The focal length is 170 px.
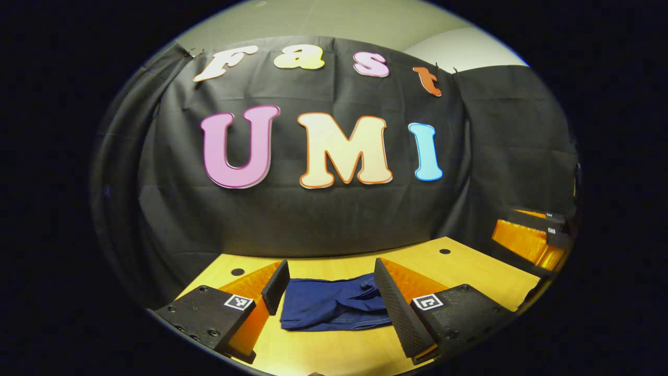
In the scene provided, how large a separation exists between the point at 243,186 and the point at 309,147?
261 mm

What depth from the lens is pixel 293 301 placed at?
34.4 centimetres

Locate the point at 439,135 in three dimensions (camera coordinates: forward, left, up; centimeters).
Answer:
(64.5, -50.5, 30.5)

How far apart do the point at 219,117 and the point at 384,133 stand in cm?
62.2

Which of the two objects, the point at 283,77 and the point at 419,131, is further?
the point at 419,131

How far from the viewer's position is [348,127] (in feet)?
1.79

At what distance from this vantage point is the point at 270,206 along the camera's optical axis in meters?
0.52

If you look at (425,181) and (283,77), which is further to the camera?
(425,181)

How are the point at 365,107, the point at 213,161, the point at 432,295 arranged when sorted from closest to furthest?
the point at 432,295
the point at 213,161
the point at 365,107

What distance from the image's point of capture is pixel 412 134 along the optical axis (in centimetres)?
60.3

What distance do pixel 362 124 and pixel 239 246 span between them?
0.70m

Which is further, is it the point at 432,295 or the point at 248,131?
the point at 248,131

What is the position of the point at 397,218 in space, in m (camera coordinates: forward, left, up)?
(0.633, -0.257, -0.124)

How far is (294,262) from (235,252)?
252 mm

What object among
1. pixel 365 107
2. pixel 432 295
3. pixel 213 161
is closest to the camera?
pixel 432 295

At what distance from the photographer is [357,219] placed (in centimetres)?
58.9

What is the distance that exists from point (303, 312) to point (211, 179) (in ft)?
1.79

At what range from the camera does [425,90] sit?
0.63 m

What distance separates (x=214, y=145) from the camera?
45.1cm

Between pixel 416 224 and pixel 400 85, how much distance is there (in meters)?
0.74

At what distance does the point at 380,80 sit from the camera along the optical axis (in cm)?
57.6

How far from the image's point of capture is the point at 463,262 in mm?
427

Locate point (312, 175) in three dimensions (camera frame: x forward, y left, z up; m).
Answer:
(0.522, 0.066, 0.057)
